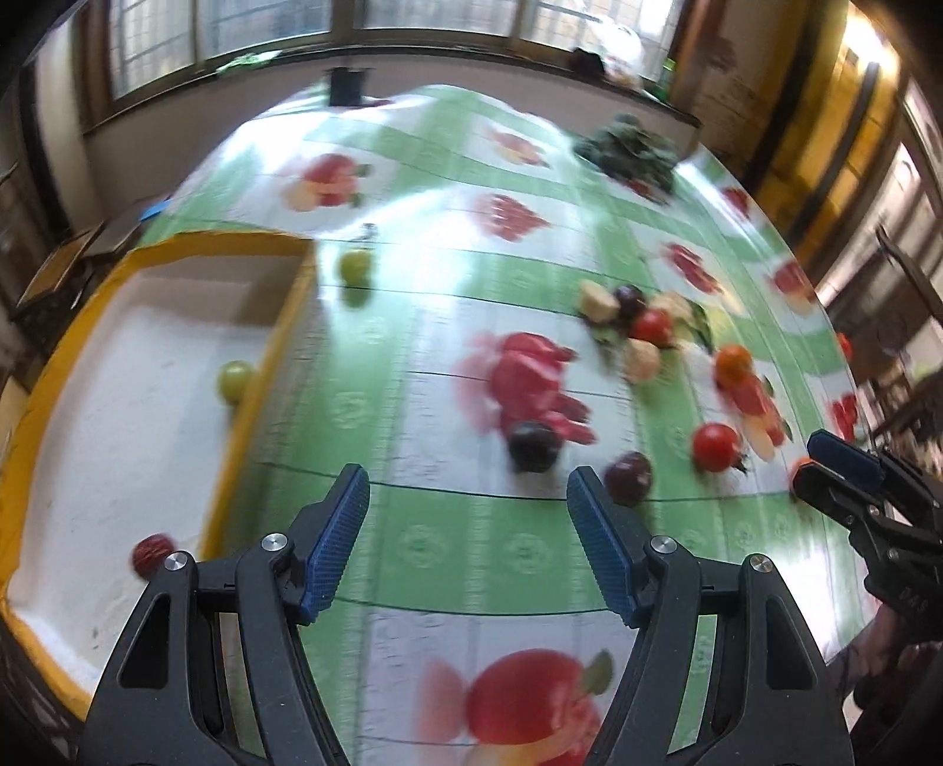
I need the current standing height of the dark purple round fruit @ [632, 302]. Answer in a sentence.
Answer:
As it sits, the dark purple round fruit @ [632, 302] is 2.2 cm tall.
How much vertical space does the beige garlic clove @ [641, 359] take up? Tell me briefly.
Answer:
The beige garlic clove @ [641, 359] stands 2.3 cm high.
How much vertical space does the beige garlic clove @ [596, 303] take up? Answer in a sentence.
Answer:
As it sits, the beige garlic clove @ [596, 303] is 1.9 cm tall.
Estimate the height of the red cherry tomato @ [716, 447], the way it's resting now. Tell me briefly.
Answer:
The red cherry tomato @ [716, 447] rises 2.6 cm from the table.
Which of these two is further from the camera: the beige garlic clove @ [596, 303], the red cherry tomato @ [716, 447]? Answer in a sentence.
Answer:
Between the beige garlic clove @ [596, 303] and the red cherry tomato @ [716, 447], the one lying at greater depth is the beige garlic clove.
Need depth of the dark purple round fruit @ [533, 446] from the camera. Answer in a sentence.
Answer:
The distance between the lens and the dark purple round fruit @ [533, 446] is 17.0 cm.
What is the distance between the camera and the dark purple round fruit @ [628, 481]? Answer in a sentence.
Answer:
In this image, the depth of the dark purple round fruit @ [628, 481] is roughly 16.3 cm.
